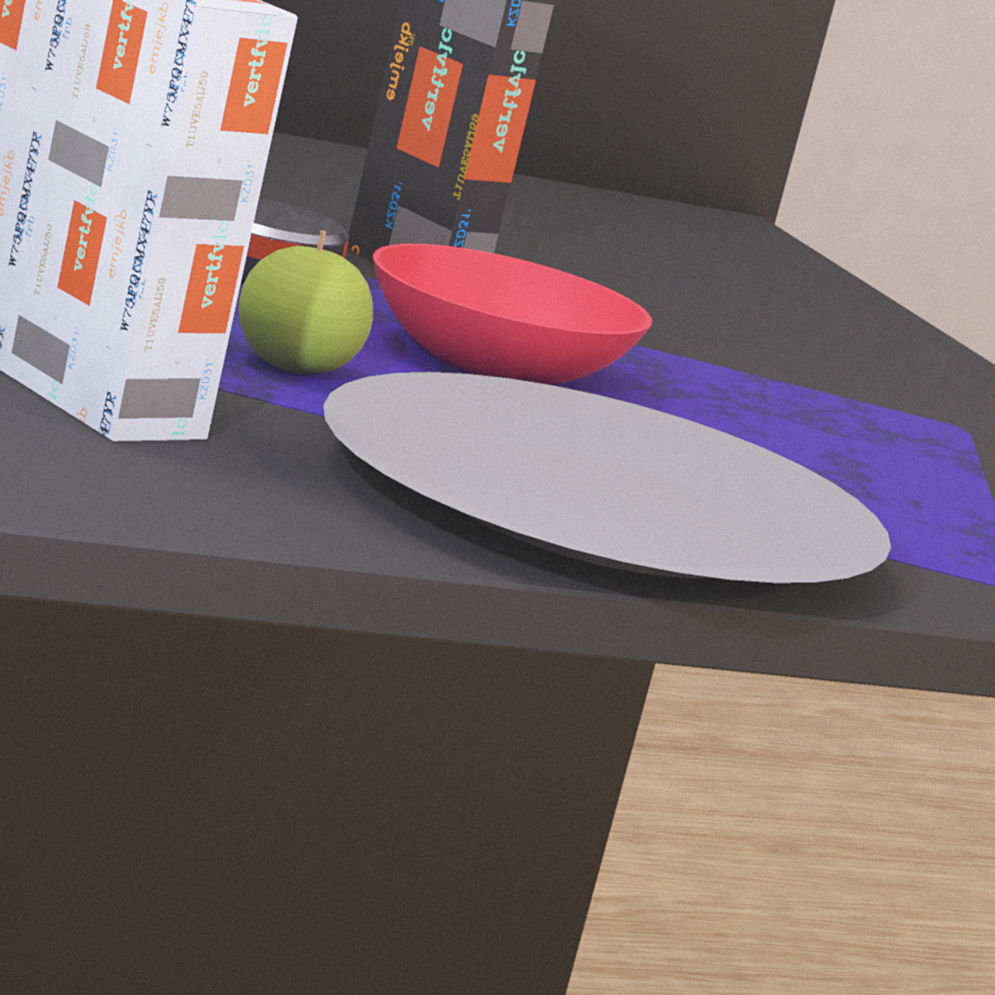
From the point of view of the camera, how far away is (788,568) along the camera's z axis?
1.20 meters

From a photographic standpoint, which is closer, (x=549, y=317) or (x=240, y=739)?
(x=549, y=317)

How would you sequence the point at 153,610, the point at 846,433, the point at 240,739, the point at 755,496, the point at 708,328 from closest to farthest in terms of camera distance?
the point at 153,610 → the point at 755,496 → the point at 846,433 → the point at 708,328 → the point at 240,739

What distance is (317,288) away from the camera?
4.351 feet

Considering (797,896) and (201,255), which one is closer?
(201,255)

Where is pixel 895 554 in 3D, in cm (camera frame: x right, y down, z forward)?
(19.2, 2.8, 130.3)

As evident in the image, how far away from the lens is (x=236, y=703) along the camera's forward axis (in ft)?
7.02

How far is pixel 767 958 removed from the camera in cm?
279.2

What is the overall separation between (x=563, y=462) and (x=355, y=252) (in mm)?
393

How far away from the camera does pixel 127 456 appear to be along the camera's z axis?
3.831ft

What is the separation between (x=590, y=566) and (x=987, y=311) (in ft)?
13.23

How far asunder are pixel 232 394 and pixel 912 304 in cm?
390.1

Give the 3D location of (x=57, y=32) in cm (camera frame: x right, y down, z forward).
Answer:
(-19.6, -20.7, 120.0)

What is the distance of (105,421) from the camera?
1.18 meters

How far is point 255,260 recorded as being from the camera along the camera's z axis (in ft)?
4.93

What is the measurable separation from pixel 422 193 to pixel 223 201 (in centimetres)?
44.7

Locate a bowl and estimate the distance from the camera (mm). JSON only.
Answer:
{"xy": [511, 298], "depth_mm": 1528}

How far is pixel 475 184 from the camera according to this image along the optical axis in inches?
62.50
